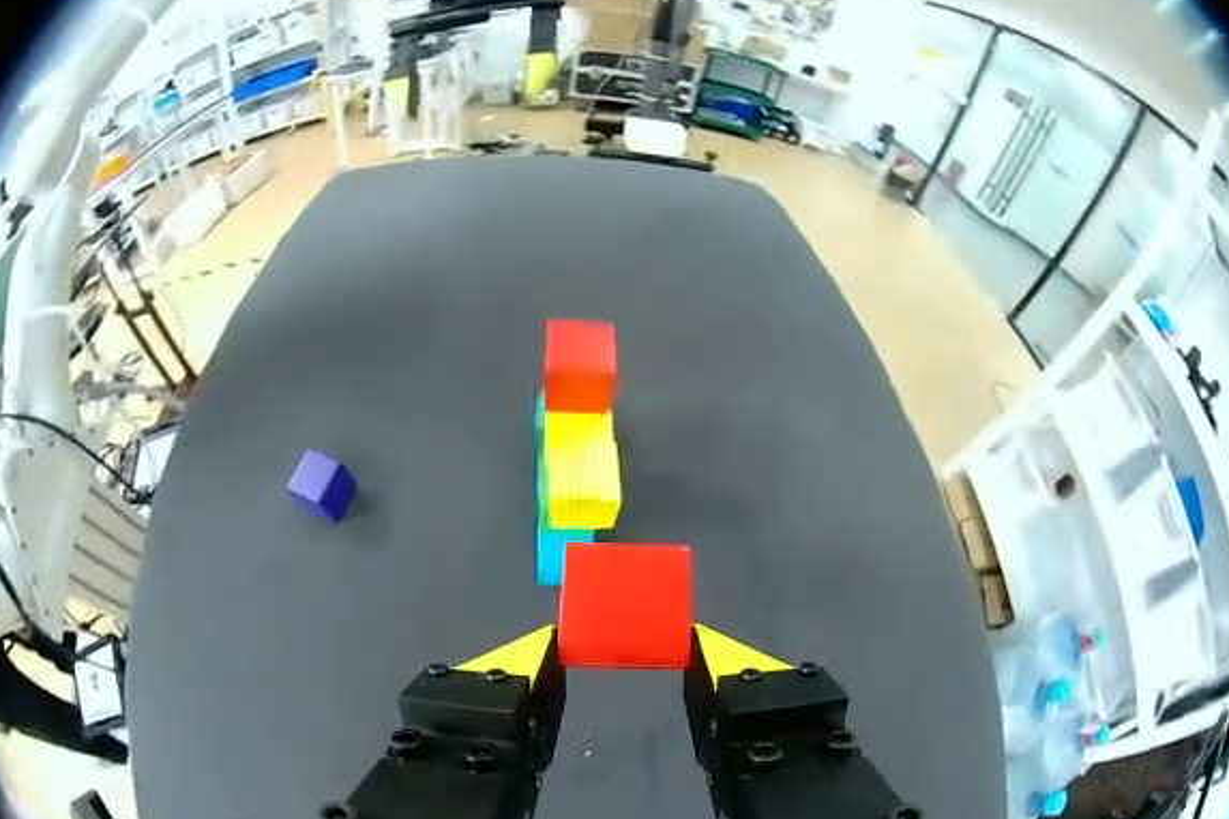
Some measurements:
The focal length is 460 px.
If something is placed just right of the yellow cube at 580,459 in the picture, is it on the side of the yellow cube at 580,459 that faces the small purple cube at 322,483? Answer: no
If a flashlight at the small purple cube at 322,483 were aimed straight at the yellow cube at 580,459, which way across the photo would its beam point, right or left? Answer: right
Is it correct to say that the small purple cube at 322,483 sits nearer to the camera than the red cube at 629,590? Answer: no
